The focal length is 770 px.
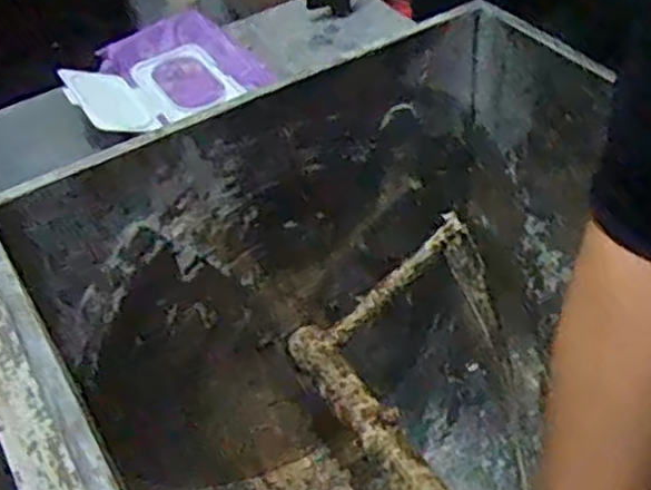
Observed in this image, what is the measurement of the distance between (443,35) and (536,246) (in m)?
0.19

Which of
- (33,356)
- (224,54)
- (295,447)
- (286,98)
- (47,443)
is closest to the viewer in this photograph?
(33,356)

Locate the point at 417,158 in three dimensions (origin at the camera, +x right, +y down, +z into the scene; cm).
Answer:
(7.2, -6.7, 59.8)

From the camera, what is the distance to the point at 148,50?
60.3 cm

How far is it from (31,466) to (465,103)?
1.282 feet

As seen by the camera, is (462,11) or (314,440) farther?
(314,440)

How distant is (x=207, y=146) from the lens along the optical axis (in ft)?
1.58

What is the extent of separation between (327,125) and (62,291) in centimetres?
20.6

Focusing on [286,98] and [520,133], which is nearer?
[286,98]

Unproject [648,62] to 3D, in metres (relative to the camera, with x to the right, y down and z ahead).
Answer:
(0.157, -0.089, 0.374)

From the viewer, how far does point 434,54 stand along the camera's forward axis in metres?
0.55

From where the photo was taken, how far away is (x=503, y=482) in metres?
0.70

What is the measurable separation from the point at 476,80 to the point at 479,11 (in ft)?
0.16

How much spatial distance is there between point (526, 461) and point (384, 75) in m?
0.37

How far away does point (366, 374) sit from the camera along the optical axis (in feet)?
2.50

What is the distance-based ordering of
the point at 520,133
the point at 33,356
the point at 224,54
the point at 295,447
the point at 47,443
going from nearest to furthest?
1. the point at 33,356
2. the point at 47,443
3. the point at 520,133
4. the point at 224,54
5. the point at 295,447

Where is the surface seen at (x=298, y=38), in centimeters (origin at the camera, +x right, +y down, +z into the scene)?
(-2.2, -17.2, 64.5)

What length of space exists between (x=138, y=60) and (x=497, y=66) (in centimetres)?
27.3

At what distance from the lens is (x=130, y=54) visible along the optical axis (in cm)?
59.7

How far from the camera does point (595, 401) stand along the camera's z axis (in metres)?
0.38

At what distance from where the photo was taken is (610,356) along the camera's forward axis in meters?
0.37

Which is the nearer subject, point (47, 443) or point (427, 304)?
point (47, 443)

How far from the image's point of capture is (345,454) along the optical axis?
766 mm
